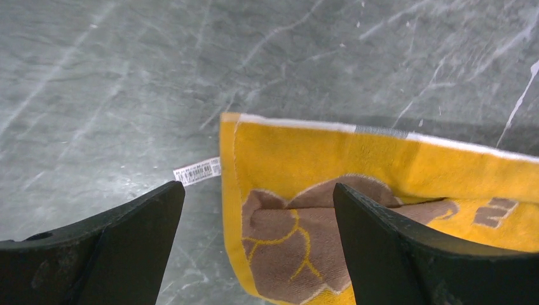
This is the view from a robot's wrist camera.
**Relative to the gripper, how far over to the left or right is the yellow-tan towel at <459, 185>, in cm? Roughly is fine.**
19 centimetres to the right.

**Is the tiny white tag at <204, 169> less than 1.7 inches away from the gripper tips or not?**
No.

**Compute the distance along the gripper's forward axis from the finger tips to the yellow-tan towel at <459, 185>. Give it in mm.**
62 millimetres.

